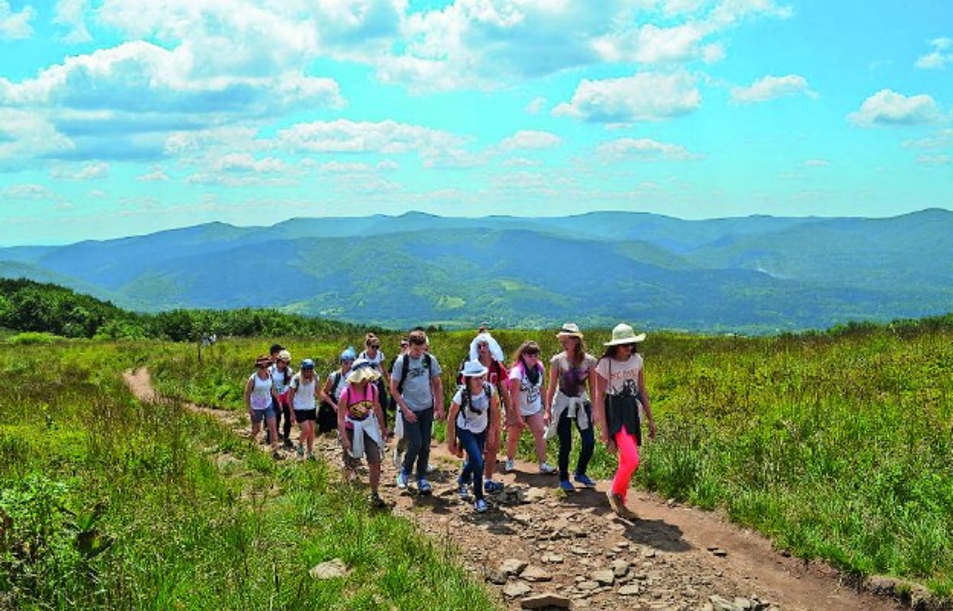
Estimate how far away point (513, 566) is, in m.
6.77
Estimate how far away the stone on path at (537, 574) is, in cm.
661.7
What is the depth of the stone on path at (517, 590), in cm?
629.1
